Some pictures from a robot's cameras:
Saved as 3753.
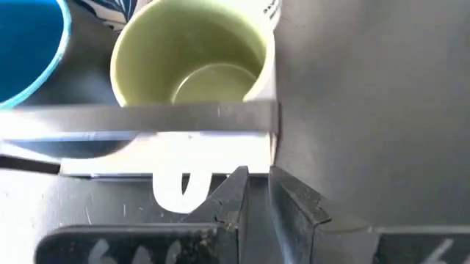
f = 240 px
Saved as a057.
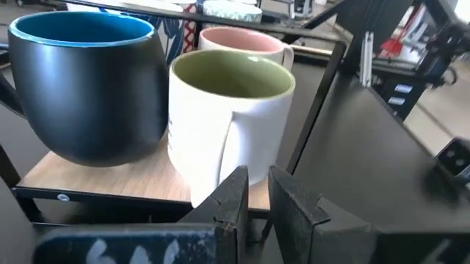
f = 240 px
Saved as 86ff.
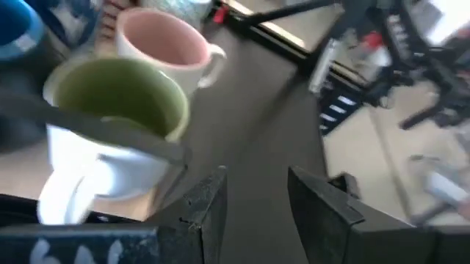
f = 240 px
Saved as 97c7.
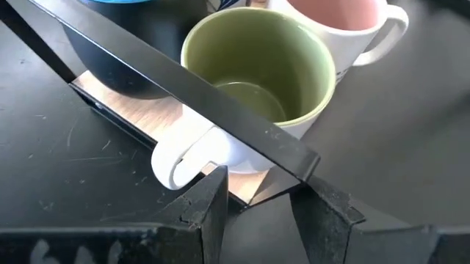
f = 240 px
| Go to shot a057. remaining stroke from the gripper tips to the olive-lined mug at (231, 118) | 0.042 meters |
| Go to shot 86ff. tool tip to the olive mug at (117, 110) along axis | 0.122 meters |
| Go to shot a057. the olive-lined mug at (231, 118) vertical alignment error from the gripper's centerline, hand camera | 0.015 meters up |
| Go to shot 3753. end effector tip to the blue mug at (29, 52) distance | 0.176 meters |
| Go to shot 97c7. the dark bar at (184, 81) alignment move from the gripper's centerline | 0.029 meters to the left, 0.044 meters up |
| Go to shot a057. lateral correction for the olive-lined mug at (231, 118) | left |
